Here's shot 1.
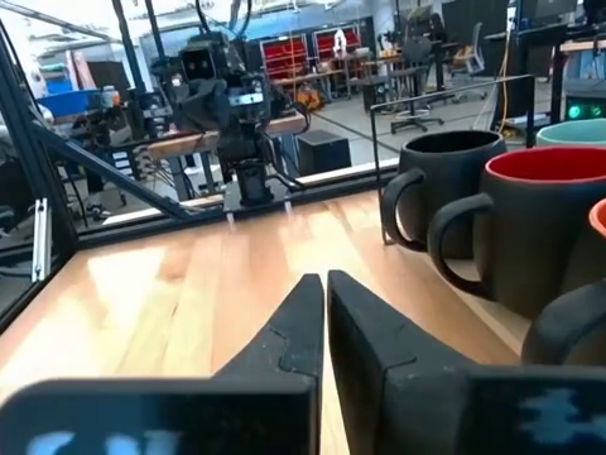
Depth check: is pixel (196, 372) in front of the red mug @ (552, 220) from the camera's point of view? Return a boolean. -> false
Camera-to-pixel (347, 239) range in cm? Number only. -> 58.9
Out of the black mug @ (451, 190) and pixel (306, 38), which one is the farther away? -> pixel (306, 38)
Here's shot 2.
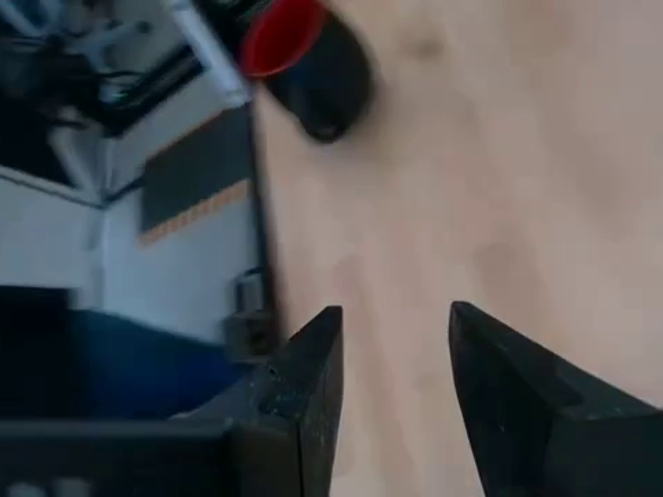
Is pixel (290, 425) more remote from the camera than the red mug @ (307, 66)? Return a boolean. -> false
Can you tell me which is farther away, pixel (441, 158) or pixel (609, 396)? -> pixel (441, 158)
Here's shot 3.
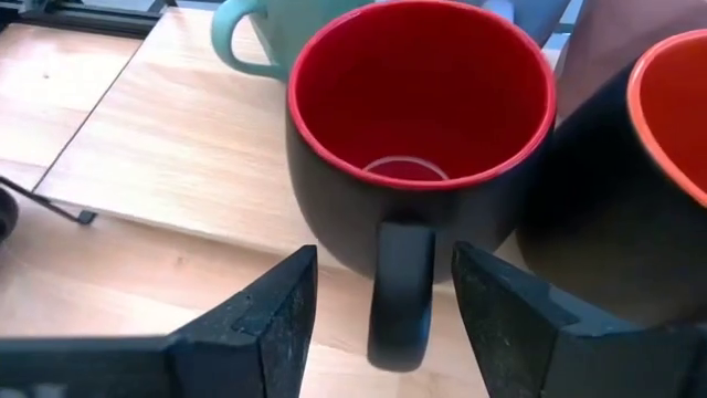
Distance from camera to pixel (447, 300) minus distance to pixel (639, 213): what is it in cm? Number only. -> 12.7
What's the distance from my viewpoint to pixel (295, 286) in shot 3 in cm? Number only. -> 7.6
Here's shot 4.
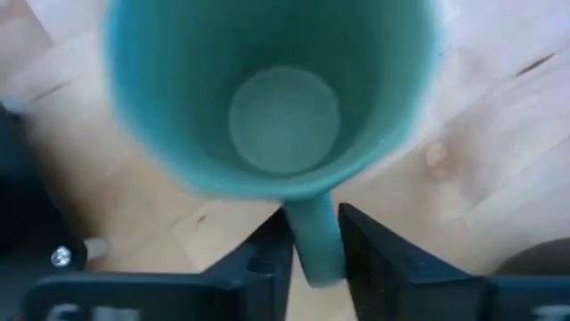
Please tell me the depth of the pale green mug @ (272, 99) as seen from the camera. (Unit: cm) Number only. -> 14.3
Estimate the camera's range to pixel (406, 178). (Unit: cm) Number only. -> 16.7
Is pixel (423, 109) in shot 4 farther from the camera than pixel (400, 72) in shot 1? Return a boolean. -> false
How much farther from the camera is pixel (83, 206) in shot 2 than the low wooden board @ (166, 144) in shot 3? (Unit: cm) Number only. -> 216.4
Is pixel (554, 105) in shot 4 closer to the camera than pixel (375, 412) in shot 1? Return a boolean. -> false
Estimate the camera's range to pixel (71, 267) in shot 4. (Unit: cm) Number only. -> 14.9
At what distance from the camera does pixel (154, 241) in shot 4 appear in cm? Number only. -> 17.4
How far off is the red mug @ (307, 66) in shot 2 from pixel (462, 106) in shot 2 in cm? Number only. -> 14.0
